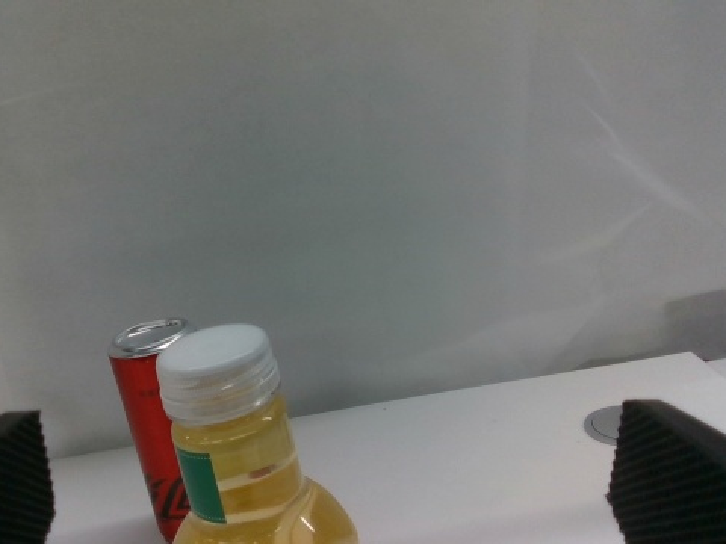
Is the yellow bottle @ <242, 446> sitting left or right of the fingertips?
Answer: Left
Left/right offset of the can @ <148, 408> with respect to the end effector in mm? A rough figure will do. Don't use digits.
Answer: One hundred seven millimetres left
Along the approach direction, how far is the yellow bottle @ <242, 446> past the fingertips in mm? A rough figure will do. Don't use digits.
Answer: Eighty-four millimetres
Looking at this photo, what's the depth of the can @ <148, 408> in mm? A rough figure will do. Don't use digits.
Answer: Four hundred thirty millimetres
